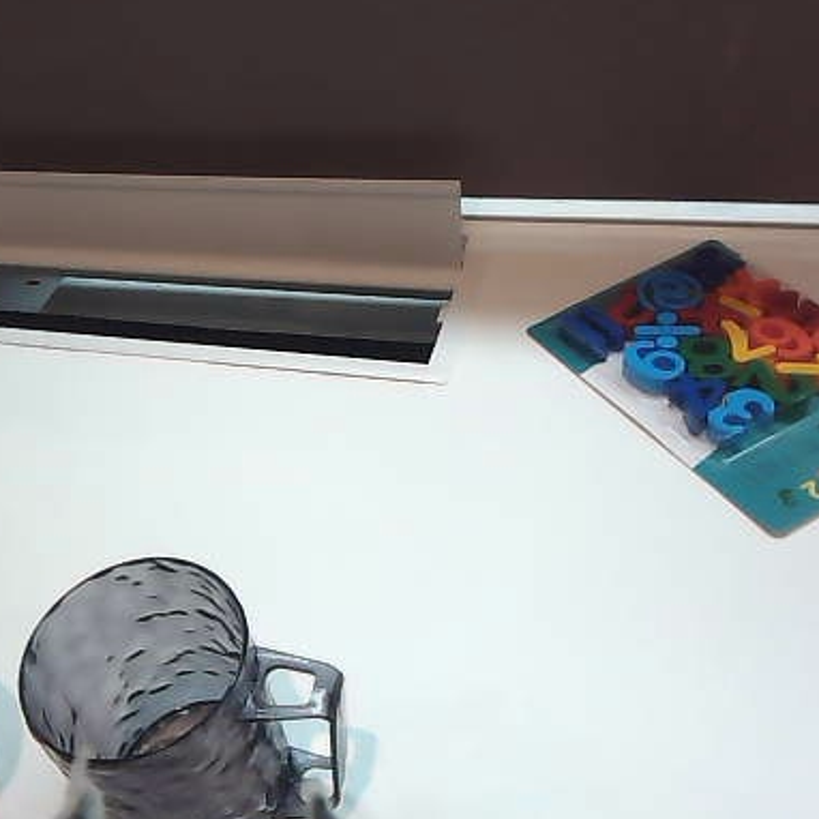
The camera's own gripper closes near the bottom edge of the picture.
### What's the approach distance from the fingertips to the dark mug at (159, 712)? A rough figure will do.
About 0.22 m.

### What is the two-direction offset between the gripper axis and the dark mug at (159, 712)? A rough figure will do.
Left by 0.05 m / down by 0.23 m.

